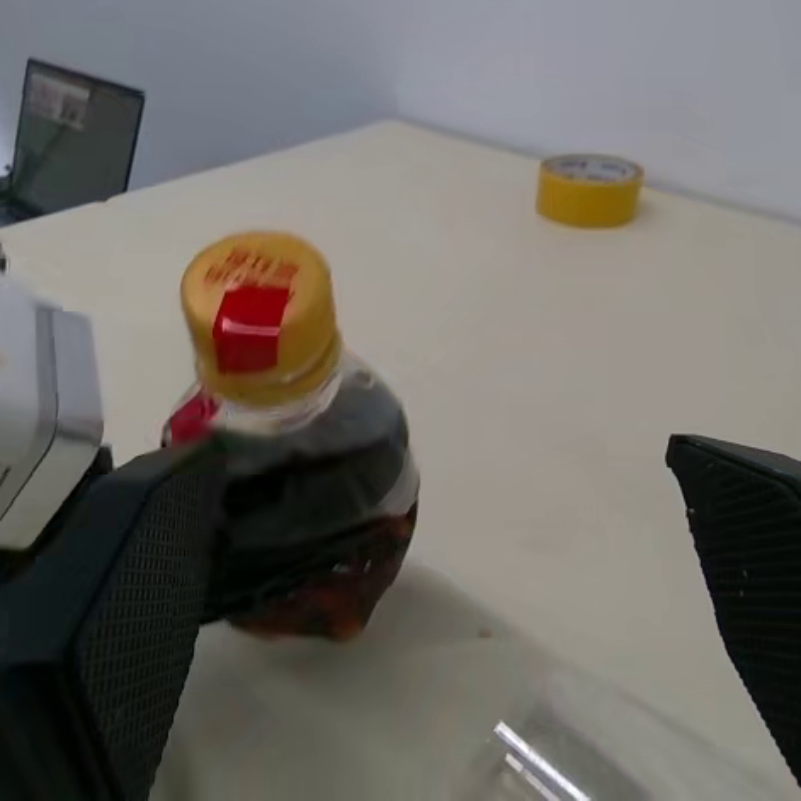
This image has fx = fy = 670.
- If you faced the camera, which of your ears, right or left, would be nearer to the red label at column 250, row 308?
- right
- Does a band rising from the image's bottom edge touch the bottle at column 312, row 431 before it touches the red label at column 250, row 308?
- yes
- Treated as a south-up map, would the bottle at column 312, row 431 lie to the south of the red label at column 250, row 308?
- no
